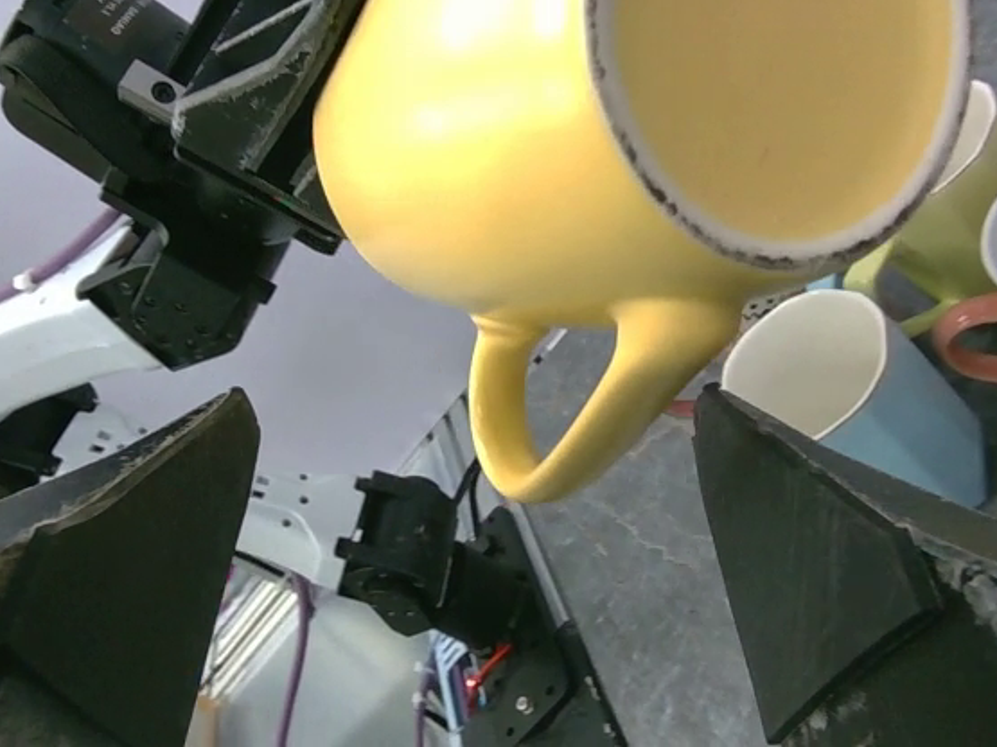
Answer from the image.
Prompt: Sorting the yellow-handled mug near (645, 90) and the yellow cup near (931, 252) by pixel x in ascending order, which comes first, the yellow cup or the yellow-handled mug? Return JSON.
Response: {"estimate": "the yellow-handled mug"}

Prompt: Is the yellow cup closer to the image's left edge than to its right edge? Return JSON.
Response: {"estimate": "no"}

